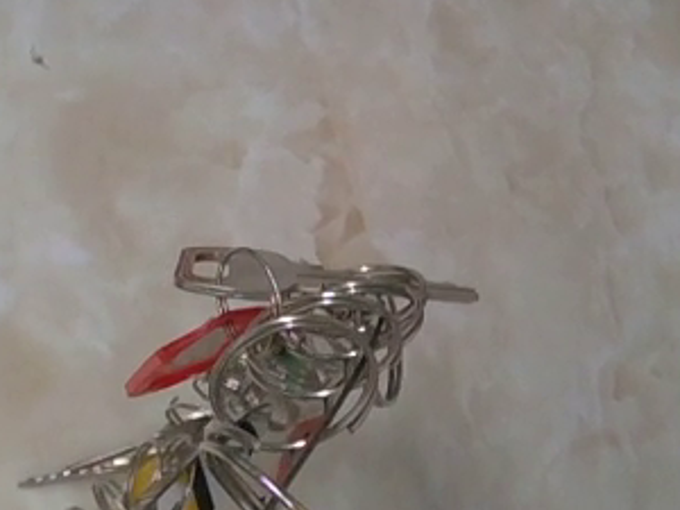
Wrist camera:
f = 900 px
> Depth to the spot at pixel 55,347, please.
Around 10.5 in.
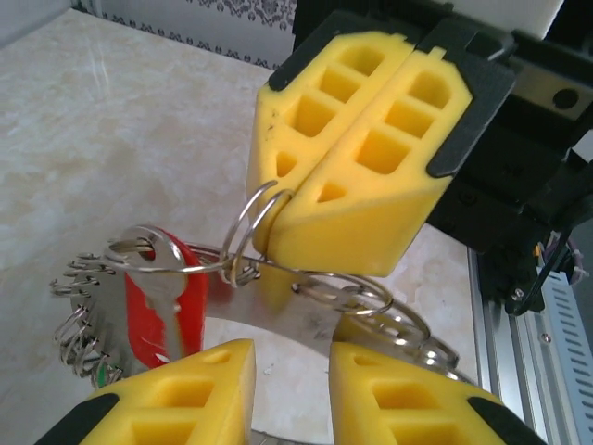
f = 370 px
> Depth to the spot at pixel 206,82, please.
Around 22.5 in.
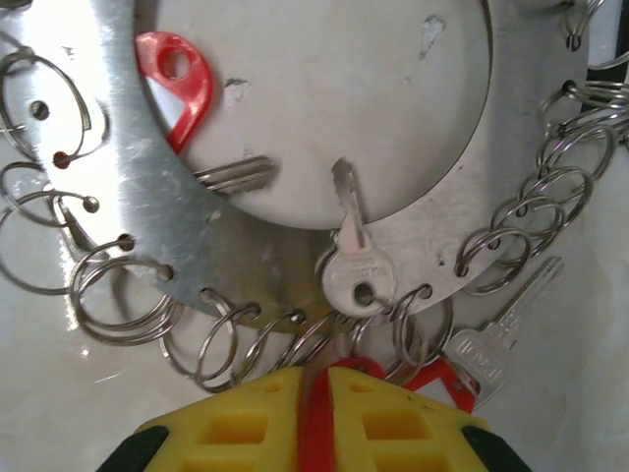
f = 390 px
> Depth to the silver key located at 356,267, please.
Around 4.1 in.
